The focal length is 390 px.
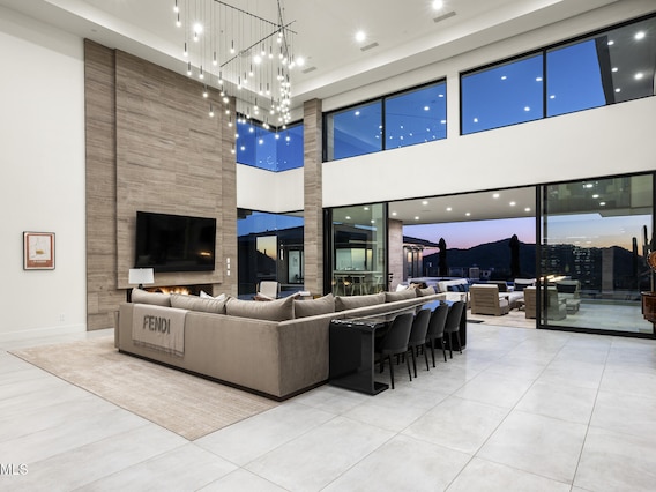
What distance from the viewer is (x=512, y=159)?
7705mm

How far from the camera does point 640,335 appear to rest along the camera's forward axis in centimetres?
668

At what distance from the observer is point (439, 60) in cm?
855

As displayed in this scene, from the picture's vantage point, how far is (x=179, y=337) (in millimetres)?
4572

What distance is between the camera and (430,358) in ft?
17.9

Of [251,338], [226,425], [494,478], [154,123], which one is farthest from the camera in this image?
[154,123]

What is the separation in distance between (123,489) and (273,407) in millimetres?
1491

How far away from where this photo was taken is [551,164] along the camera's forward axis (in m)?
7.35

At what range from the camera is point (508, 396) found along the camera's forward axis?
3.90 metres

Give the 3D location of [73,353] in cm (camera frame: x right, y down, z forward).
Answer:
(-367, 155, 550)

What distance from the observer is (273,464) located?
8.41 ft

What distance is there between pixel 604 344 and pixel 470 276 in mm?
12225

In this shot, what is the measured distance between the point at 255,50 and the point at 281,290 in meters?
6.76

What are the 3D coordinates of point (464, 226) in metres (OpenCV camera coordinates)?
(6.09, -0.85, 17.69)

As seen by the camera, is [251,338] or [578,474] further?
[251,338]

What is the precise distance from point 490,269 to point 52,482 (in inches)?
724

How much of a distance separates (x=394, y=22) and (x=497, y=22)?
1.85 m

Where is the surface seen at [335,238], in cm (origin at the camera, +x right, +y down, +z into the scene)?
(19, -20, 1051)

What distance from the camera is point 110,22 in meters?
7.13

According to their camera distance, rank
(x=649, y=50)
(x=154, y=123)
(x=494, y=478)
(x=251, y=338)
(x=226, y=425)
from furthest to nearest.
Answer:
(x=154, y=123)
(x=649, y=50)
(x=251, y=338)
(x=226, y=425)
(x=494, y=478)

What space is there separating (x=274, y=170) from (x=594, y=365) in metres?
9.05

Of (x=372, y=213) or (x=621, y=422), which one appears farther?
(x=372, y=213)

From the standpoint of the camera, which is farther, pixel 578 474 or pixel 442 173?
pixel 442 173
